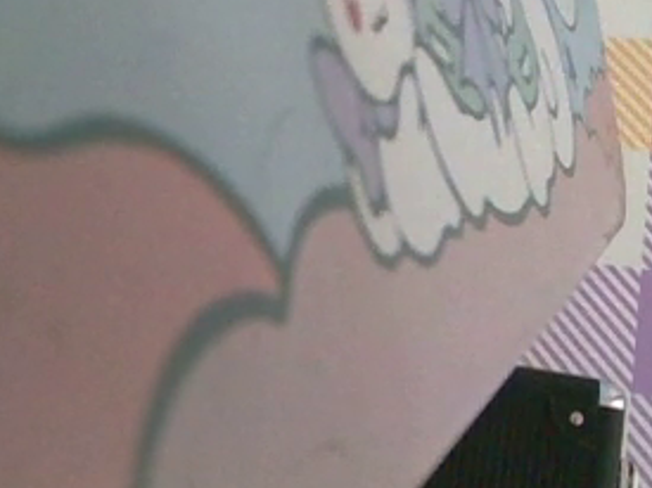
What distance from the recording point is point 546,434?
50.8 centimetres

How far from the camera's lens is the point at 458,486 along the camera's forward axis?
19.84 inches

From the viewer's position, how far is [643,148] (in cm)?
72.6

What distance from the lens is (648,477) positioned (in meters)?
0.676

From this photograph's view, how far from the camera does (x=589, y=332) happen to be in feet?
2.297
